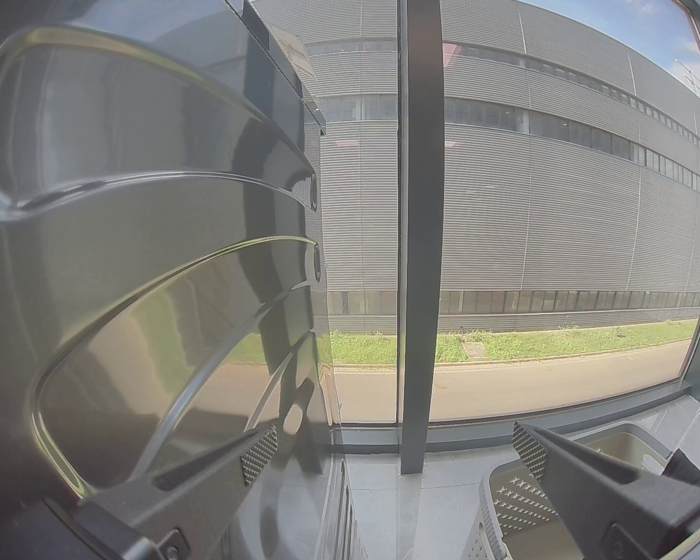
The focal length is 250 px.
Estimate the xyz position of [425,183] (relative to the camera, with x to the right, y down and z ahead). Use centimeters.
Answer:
(12.7, -17.1, 41.8)

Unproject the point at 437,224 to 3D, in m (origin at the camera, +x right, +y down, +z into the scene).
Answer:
(0.155, -0.102, 0.434)

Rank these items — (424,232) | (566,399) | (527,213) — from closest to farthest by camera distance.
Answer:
1. (424,232)
2. (527,213)
3. (566,399)

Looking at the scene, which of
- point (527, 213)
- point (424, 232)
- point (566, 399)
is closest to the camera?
point (424, 232)

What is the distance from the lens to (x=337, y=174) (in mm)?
562

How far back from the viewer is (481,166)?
1.688 feet

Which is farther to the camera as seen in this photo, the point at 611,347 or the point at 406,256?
the point at 611,347

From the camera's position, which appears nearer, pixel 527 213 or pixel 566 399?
pixel 527 213

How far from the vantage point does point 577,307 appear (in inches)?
22.61

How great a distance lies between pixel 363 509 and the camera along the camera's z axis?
0.469 meters

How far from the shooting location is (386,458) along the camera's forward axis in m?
0.604

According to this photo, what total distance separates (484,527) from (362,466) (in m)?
0.440

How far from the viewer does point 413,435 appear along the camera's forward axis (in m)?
0.560

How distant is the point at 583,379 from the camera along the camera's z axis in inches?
24.80

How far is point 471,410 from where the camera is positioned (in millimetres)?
681

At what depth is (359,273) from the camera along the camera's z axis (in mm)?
631

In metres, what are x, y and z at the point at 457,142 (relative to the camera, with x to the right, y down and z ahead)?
(0.234, -0.319, 0.510)

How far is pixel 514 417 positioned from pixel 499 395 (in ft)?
0.324

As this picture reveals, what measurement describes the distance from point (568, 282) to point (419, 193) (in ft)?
1.745

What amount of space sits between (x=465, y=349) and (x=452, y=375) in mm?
93

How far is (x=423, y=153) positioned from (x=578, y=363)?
84.8cm

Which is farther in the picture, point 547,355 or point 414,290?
point 547,355

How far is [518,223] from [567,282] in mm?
245
